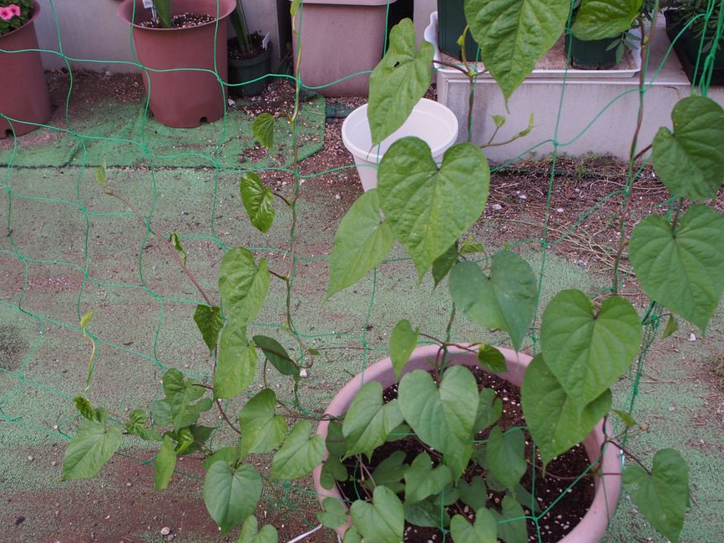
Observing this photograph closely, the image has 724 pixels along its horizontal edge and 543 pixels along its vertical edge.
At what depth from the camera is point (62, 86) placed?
11.5ft

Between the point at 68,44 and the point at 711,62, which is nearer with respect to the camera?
the point at 711,62

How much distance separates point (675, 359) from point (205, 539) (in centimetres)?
133

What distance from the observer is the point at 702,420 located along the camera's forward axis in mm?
2025

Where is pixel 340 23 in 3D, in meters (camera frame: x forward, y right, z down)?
(3.20, -0.09, -1.00)

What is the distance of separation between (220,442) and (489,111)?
5.10 feet

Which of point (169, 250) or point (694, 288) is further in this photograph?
point (169, 250)

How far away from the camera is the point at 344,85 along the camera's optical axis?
3352 mm

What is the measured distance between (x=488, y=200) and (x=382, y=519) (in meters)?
1.70

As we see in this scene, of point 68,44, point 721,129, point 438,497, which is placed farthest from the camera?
point 68,44

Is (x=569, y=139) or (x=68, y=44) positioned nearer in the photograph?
(x=569, y=139)

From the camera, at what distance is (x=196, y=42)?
298 cm

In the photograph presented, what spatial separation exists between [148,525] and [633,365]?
1.34 metres

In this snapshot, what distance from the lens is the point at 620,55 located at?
2.73 meters

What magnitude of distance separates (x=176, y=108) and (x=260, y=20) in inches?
24.4

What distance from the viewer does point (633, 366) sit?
218 centimetres

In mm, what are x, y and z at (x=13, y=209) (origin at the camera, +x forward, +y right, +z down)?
(2779, -1264, -227)

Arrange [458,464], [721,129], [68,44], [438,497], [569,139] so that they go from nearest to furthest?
[721,129]
[458,464]
[438,497]
[569,139]
[68,44]

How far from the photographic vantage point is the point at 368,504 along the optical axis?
1.28 metres

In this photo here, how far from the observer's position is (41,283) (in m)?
2.47

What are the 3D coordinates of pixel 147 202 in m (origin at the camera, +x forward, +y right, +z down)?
(2.79, -0.77, -0.25)

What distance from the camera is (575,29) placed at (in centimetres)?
103

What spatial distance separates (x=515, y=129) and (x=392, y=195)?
2021 mm
